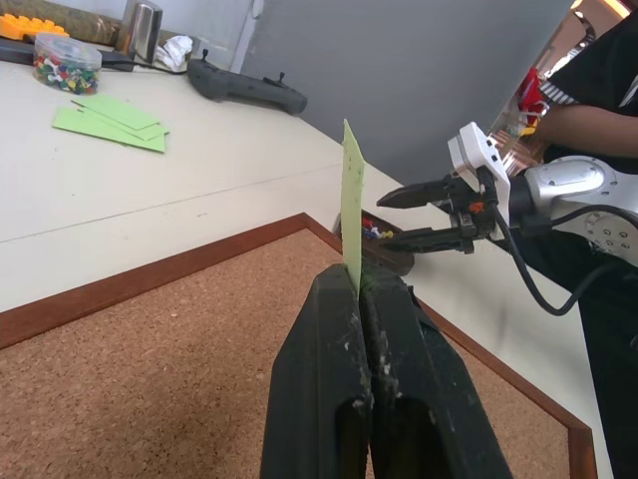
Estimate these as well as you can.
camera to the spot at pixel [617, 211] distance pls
33.1 cm.
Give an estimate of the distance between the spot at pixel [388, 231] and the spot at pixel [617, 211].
21.3 cm.
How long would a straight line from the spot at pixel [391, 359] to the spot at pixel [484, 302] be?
41.8 cm.
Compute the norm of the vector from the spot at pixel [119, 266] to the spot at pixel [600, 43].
94.7 cm.
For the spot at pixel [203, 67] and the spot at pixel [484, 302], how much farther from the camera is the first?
20.3 cm.
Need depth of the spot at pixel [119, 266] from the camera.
24.6 cm.
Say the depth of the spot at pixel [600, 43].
76.4 cm.
